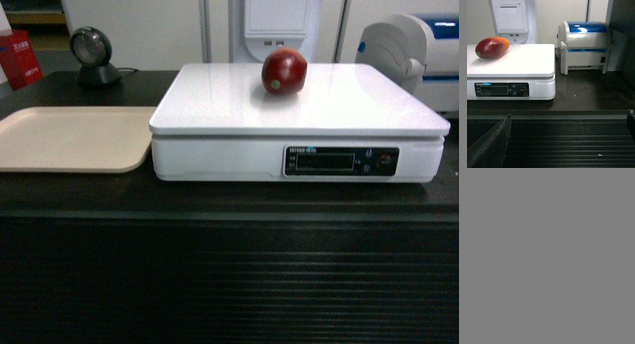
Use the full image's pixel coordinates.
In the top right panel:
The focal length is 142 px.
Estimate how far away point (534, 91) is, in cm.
34.4
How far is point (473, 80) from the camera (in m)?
0.337
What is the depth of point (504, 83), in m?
0.336
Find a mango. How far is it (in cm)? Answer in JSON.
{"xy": [492, 47], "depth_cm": 38.7}
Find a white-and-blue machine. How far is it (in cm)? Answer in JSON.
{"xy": [585, 46], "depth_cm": 47.2}
